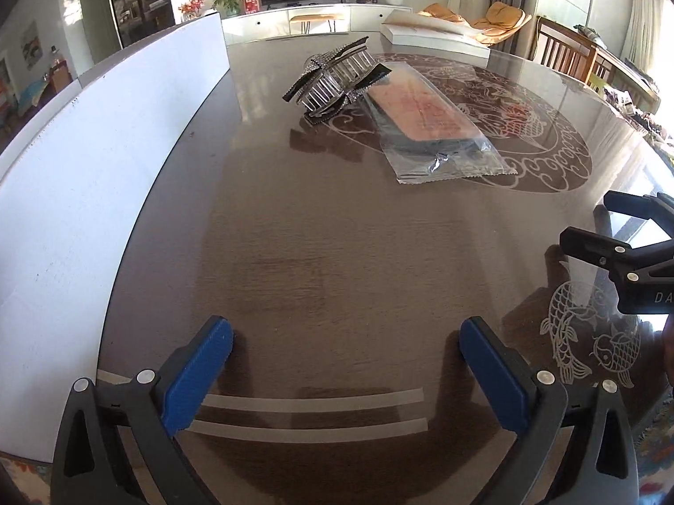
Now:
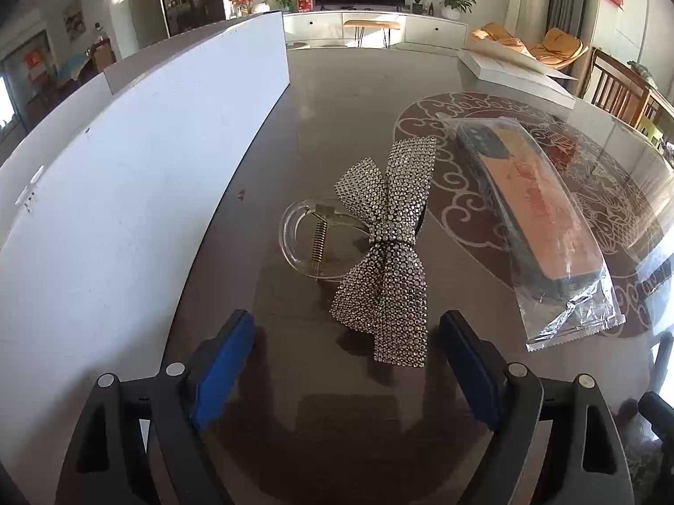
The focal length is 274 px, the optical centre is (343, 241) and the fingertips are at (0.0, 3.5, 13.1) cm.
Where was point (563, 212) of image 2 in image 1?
[436, 107]
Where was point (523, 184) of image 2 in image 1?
[398, 96]
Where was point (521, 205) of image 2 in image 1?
[392, 106]
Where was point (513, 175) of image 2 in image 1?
[390, 92]
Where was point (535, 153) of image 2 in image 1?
[418, 80]
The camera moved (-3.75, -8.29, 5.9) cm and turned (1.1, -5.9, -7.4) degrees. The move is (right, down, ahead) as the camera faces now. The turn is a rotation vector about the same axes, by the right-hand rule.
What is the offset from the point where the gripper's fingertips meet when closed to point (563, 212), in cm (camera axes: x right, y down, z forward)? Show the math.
In image 1: (436, 107)
Lens distortion: too large to triangulate
Depth ≈ 14.9 cm
Right of the camera ≈ 15.9 cm
Down from the camera ≈ -2.1 cm
From the fingertips = (right, down, depth) − fingertips = (15.9, -2.1, 14.9) − (0.0, 3.5, 13.1) = (15.9, -5.6, 1.8) cm
Would closing now pinch that exact spot? no
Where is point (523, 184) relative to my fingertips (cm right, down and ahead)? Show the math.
In image 1: (398, 96)
Lens distortion: too large to triangulate
Depth ≈ 16.5 cm
Right of the camera ≈ 13.2 cm
Down from the camera ≈ -4.2 cm
From the fingertips = (right, down, depth) − fingertips = (13.2, -4.2, 16.5) − (0.0, 3.5, 13.1) = (13.2, -7.7, 3.4) cm
Would closing now pinch that exact spot? no
